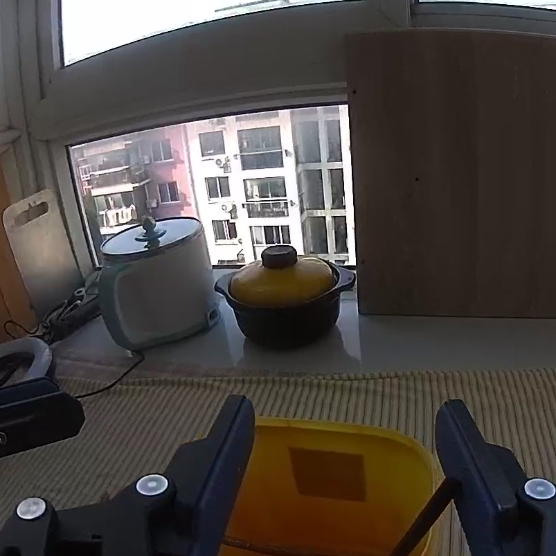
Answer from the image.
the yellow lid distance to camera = 22.3 inches
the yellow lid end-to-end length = 5.7 inches
